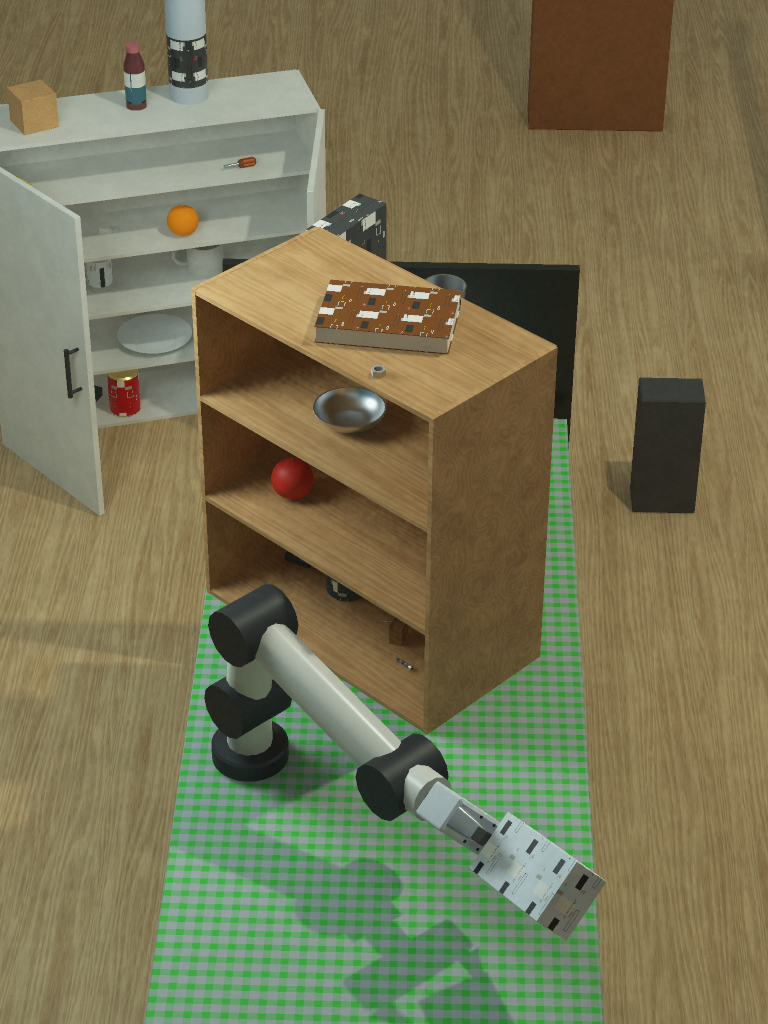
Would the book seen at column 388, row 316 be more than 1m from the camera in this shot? Yep
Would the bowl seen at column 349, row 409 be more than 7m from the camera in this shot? Nope
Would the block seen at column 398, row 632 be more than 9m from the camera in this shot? Nope
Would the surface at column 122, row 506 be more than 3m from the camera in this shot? Yep
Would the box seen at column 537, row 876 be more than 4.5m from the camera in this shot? Nope
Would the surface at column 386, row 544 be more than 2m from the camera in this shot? Yep
